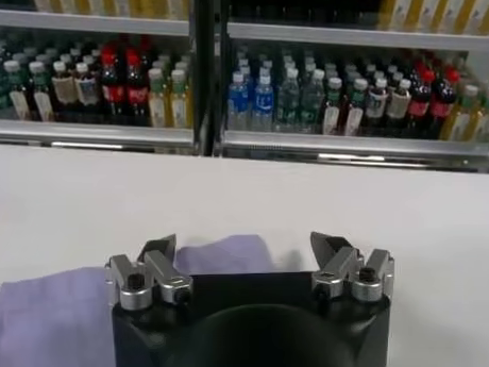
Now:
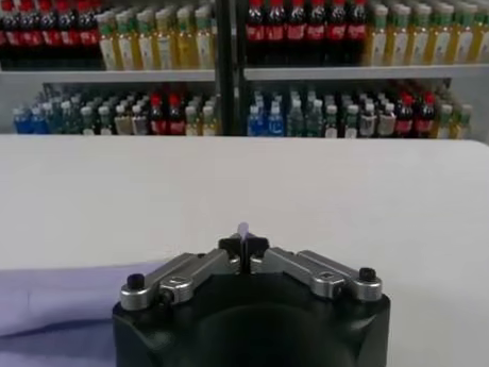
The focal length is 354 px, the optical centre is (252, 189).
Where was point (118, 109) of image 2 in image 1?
[57, 66]
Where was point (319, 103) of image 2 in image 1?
[320, 74]
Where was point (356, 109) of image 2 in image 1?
[364, 84]
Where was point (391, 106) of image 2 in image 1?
[407, 84]
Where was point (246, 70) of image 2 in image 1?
[229, 25]
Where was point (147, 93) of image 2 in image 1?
[97, 46]
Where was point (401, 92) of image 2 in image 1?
[418, 64]
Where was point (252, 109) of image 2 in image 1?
[235, 76]
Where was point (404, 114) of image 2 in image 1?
[421, 94]
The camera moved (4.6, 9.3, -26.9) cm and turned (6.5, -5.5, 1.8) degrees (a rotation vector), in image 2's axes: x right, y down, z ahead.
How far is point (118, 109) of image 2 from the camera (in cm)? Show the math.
Same point in image 1: (57, 66)
Lens distortion: small
Corrected for the turn = (57, 66) rotated by (-6.5, 5.5, -1.8) degrees = (101, 119)
Disparity in x = 101 - 118 = -17 px
Pixels from centre = 101 - 252 = -151 px
Depth = (focal length * move right - pixels from centre * move ahead) / disparity = (354 * 4.6 - (-151) * (-26.9)) / (-17) = (1628.4 - 4061.9) / (-17) = -2433.5 / (-17) = 143.1 cm
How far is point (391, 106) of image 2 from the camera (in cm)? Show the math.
Same point in image 1: (407, 84)
Lens distortion: small
Corrected for the turn = (407, 84) rotated by (-6.5, 5.5, -1.8) degrees = (441, 117)
Disparity in x = 441 - 391 = 50 px
Pixels from centre = 441 - 252 = 189 px
Depth = (focal length * move right - pixels from centre * move ahead) / disparity = (354 * 4.6 - 189 * (-26.9)) / 50 = (1628.4 - (-5084.1)) / 50 = 6712.5 / 50 = 134.2 cm
